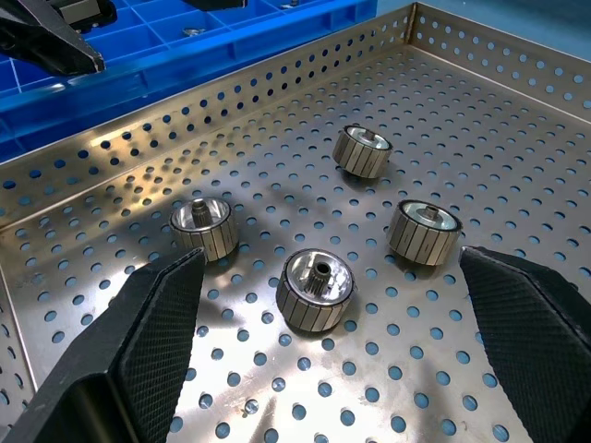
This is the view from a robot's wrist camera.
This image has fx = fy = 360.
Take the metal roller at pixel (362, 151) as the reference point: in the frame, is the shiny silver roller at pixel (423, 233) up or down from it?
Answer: down
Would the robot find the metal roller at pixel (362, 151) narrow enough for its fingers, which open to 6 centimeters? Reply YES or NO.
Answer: YES
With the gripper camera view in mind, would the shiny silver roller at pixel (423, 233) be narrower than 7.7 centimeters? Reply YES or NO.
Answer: YES
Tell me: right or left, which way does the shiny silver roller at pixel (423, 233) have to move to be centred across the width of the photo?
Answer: left
